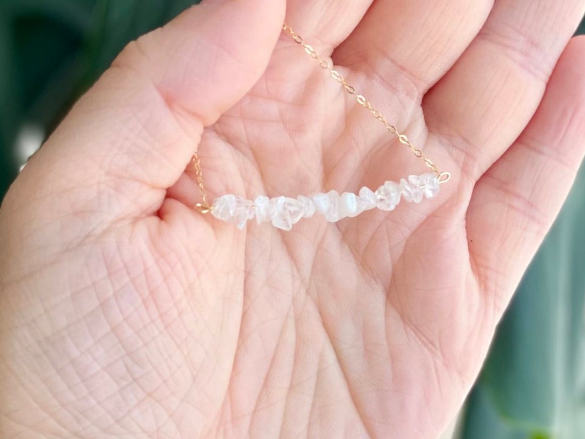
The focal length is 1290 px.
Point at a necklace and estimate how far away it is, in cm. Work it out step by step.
Location: (329, 199)
Edge pixels: (197, 209), (427, 157)
Size in pixels = sqrt((427 - 197)**2 + (209 - 157)**2) = 236 px
Actual size ~ 4.6 cm
Distance from the camera = focal length * actual size / size in pixels = 1290 * 4.6 / 236 = 25.1 cm
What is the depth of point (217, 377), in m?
0.247
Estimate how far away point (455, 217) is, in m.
0.257
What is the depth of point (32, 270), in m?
0.231
